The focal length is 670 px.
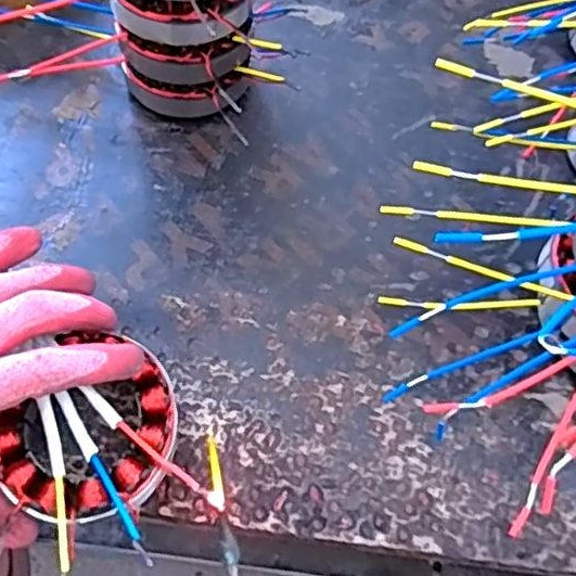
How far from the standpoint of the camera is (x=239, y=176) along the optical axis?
1.382ft

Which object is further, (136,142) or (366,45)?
(366,45)

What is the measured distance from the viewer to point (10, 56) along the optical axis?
0.450 meters

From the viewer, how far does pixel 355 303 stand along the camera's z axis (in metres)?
0.391

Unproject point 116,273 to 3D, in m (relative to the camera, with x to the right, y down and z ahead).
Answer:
(-0.099, -0.009, 0.385)

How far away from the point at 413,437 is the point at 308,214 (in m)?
0.140

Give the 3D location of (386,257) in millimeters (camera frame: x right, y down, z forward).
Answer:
(58, -19, 406)

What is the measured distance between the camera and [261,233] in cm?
40.6

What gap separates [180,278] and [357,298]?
10.2 centimetres

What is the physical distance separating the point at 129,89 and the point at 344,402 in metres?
0.250

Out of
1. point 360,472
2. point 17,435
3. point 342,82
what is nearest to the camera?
point 17,435

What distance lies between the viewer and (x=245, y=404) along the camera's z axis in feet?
1.184

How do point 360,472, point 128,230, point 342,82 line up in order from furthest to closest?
point 342,82 → point 128,230 → point 360,472

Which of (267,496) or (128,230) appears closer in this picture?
(267,496)

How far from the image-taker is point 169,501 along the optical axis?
0.338m

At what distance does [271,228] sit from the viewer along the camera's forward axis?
40.8 centimetres

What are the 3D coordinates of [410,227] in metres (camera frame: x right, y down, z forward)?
(0.074, -0.038, 0.418)

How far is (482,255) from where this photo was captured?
41.5 cm

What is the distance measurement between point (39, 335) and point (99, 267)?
76mm

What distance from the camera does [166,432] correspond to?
320 mm

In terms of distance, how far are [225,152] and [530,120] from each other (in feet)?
0.600

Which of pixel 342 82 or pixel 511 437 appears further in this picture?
pixel 342 82

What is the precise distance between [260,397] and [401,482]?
0.259 feet
